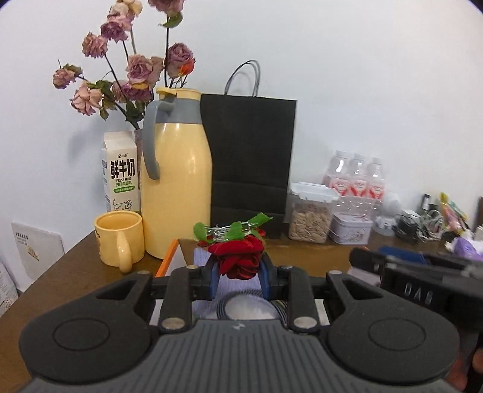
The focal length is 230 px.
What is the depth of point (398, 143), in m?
0.58
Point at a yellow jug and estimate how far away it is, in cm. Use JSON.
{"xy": [178, 181], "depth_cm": 37.2}
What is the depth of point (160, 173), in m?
0.36
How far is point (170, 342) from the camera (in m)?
0.05
